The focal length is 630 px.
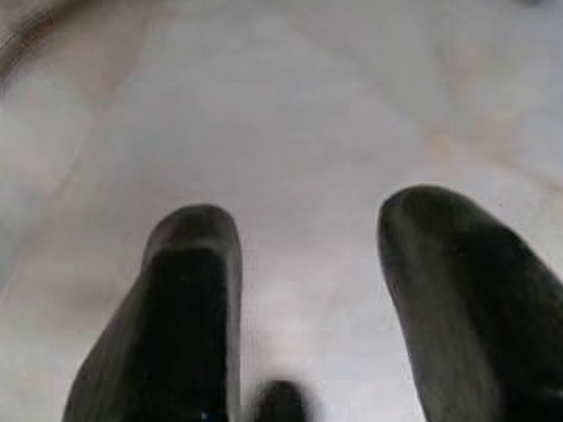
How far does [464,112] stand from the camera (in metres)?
0.708

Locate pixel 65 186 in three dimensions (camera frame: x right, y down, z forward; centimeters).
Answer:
(-24.0, -2.6, 68.3)

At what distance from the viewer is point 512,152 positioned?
69.1cm

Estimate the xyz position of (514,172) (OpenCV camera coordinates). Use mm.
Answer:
(247, -39, 681)

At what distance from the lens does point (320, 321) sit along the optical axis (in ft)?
2.071

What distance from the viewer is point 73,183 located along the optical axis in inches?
26.91

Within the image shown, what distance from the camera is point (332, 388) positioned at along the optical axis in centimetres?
61.6

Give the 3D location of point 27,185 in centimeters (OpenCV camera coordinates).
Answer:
(-28.6, -2.8, 68.7)

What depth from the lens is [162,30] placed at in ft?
2.574

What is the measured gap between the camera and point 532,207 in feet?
2.190

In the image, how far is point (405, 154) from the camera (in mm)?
681

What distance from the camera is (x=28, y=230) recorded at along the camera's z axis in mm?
667

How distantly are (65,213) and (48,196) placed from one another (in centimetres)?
3.0

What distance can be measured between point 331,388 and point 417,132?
0.290 m

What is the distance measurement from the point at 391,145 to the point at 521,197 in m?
0.147
